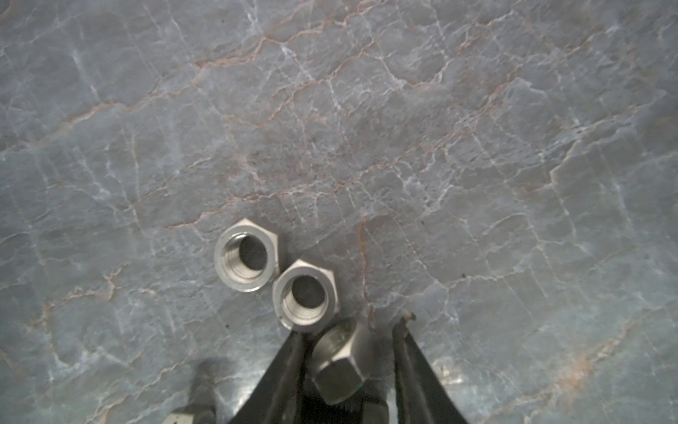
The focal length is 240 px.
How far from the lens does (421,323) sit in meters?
0.095

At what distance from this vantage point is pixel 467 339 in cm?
9.5

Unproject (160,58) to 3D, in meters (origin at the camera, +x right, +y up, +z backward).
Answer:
(-0.080, 0.060, -0.103)

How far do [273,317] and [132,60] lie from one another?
121mm

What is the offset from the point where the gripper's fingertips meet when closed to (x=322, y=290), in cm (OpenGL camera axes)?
(-0.9, 1.9, 0.0)

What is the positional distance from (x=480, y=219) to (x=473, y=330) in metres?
0.041

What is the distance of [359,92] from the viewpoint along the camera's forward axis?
0.318 feet

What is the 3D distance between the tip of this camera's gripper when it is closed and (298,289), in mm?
27

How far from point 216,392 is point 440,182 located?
0.124m

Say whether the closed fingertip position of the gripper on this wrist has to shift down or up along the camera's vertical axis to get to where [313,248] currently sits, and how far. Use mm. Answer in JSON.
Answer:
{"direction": "up", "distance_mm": 34}

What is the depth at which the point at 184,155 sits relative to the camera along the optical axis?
0.102m

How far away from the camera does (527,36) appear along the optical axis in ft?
0.304

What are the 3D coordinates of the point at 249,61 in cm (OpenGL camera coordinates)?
(-4.0, 5.7, -10.1)

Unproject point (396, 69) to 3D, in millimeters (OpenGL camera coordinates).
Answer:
(21, 51, -96)

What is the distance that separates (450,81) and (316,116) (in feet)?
0.179

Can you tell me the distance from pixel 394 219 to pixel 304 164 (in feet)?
0.139

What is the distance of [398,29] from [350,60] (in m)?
0.022

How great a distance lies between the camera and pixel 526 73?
3.65 inches

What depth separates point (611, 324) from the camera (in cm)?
9.2

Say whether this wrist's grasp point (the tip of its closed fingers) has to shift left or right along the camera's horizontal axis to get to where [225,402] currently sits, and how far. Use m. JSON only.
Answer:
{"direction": "left", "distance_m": 0.051}

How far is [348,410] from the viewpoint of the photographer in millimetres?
97

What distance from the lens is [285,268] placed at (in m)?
0.095
